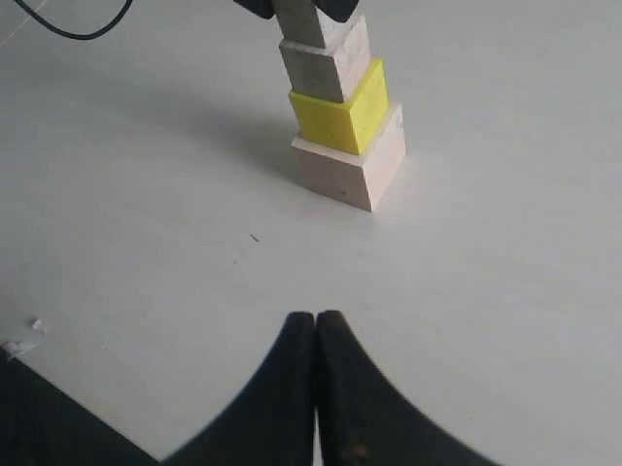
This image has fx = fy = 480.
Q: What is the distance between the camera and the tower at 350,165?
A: About 43.2 centimeters.
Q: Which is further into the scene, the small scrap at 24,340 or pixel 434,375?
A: The small scrap at 24,340.
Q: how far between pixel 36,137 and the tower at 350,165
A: About 48.6 centimeters.
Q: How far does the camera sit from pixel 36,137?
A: About 67.4 centimeters.
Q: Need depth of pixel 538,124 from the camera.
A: About 50.1 centimeters.
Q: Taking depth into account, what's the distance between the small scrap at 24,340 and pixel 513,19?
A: About 66.3 centimeters.
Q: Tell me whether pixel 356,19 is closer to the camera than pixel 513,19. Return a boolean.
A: True
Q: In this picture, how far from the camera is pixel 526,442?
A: About 36.0 centimeters.
